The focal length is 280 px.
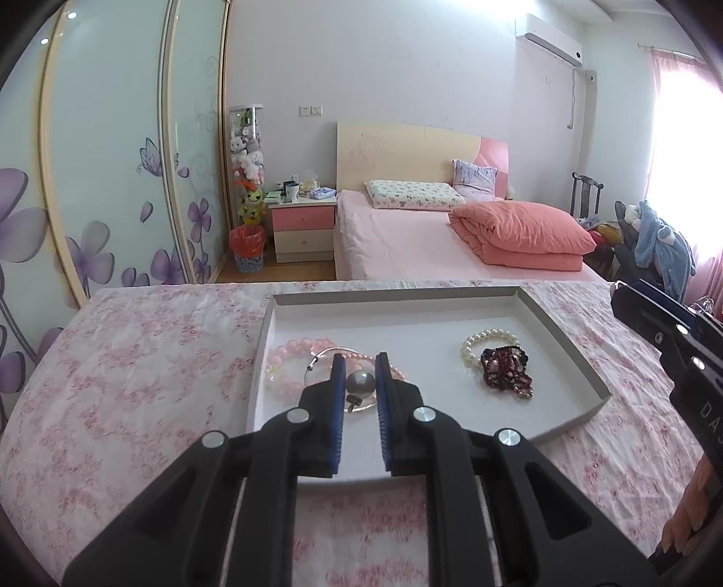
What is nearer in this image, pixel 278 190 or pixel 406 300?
pixel 406 300

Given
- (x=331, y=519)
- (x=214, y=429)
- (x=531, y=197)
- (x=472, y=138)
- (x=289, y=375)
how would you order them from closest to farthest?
1. (x=331, y=519)
2. (x=214, y=429)
3. (x=289, y=375)
4. (x=472, y=138)
5. (x=531, y=197)

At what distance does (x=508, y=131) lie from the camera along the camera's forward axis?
1.93 meters

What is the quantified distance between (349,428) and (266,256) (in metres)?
2.01

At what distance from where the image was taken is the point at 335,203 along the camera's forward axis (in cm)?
180.5

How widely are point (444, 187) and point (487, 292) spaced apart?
1.85 m

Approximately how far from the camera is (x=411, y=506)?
5.89 inches

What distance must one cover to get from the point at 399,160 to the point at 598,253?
179.7 cm

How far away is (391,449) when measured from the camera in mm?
64

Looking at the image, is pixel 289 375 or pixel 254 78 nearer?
pixel 289 375

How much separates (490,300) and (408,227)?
46.56 inches

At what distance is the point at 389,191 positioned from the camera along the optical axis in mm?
1734

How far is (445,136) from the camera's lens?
1.88 meters

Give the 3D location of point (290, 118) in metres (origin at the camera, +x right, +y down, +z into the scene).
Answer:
(-0.522, -1.321, 1.731)

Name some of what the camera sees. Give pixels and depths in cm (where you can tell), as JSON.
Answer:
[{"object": "bracelets", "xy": [293, 361]}, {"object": "pearl earring", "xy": [360, 383], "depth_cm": 11.8}, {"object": "grey tray", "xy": [582, 361], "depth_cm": 22.4}]

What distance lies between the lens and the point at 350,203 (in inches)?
69.53

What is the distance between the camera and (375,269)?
1.08 m

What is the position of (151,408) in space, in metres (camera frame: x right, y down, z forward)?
(-0.198, 0.108, 0.192)
